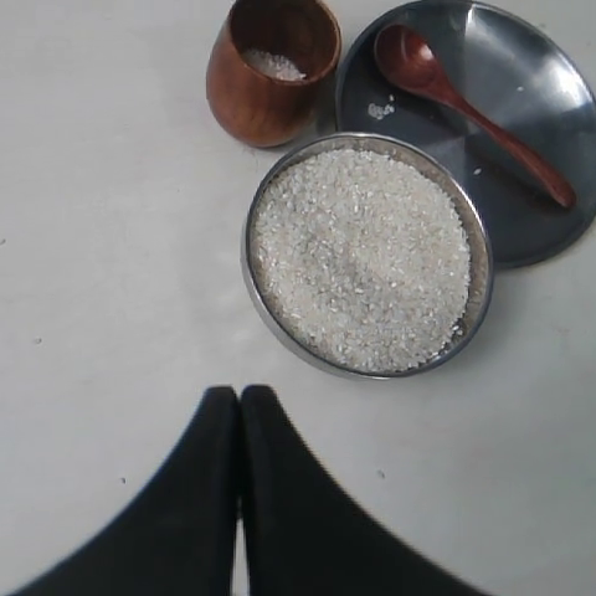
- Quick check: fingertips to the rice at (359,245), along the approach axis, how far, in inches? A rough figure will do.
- 9 in.
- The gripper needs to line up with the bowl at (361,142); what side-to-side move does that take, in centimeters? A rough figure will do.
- Right: 7 cm.
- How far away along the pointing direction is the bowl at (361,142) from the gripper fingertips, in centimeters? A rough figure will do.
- 25 cm.
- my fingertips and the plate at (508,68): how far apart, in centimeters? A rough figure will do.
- 43 cm.
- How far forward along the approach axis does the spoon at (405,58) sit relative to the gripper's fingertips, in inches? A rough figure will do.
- 14 in.
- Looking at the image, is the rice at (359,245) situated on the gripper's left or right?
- Right.
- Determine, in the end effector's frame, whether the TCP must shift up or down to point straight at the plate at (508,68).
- Up.
